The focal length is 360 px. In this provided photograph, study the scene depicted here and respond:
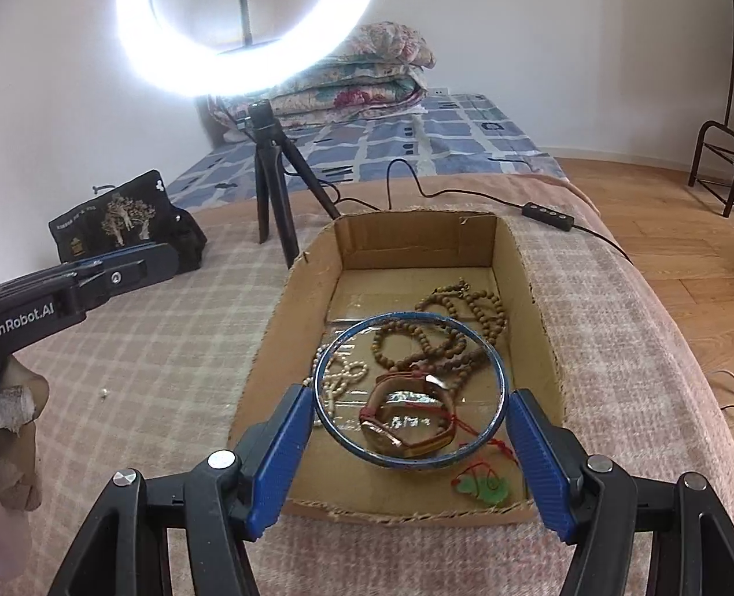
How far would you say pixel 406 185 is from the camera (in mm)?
533

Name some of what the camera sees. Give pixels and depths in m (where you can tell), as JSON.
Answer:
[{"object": "blue bangle", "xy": [407, 389]}, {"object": "cardboard box", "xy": [530, 301], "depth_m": 0.224}]

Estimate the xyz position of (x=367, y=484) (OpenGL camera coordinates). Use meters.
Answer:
(-0.002, -0.115, -0.200)

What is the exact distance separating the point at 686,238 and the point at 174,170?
1.708m

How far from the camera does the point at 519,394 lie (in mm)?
105

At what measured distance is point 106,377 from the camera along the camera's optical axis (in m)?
0.312

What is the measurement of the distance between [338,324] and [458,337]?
4.21 inches

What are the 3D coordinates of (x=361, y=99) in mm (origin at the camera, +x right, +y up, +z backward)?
(-30, 623, -998)

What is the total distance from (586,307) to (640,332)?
57 mm

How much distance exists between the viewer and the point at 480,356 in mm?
255

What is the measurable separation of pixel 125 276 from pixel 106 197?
34.6 centimetres

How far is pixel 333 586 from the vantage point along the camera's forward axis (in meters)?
0.155

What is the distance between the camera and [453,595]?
0.140 m

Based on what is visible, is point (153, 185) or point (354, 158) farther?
point (354, 158)

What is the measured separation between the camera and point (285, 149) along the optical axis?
0.358 meters

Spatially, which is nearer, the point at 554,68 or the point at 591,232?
the point at 591,232

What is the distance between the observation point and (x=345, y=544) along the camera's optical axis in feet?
0.575
